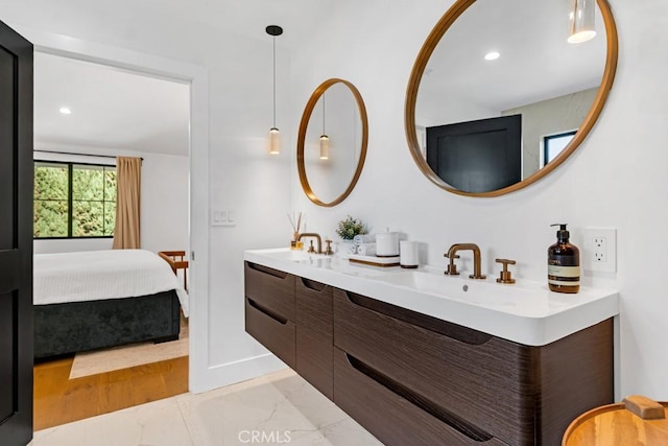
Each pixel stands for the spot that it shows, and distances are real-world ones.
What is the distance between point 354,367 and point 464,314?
577 mm

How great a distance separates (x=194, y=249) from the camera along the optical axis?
2.40 m

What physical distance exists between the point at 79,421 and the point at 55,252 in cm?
469

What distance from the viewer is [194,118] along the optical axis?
7.77 feet

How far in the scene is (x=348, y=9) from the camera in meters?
2.18

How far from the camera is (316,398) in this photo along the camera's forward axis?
2264 mm

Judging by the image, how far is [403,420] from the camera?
1111 millimetres

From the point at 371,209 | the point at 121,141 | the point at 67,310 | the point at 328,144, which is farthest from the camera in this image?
the point at 121,141

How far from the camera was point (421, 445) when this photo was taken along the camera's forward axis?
1048 millimetres

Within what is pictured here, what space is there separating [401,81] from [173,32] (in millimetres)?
1549

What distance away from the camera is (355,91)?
2.10 metres

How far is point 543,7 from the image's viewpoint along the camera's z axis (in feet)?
4.07

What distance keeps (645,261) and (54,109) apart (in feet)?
17.1

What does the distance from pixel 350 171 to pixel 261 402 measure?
1.53 meters

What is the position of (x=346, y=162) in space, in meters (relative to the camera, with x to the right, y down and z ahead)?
(0.07, -0.37, 2.21)

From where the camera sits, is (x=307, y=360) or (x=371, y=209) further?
(x=371, y=209)

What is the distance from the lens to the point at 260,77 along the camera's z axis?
263 centimetres

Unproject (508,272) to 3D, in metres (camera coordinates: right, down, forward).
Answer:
(0.62, 0.17, 1.27)

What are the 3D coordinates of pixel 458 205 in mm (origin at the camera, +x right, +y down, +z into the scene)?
(531, -75, 1527)

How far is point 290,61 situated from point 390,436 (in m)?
2.57

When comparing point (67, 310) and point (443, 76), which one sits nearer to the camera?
point (443, 76)

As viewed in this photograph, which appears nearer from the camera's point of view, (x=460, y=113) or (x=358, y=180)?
(x=460, y=113)

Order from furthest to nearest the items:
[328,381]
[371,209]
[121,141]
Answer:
[121,141] → [371,209] → [328,381]
